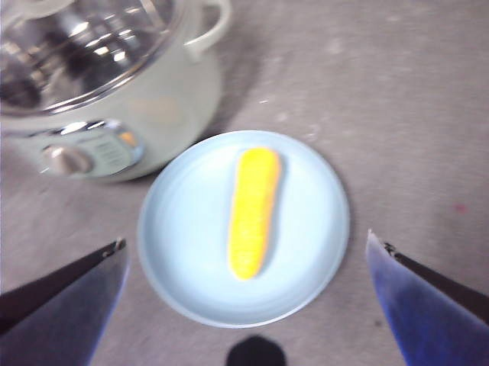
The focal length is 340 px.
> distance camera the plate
33.0 cm
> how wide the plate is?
20.1 cm
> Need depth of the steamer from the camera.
28.7 cm
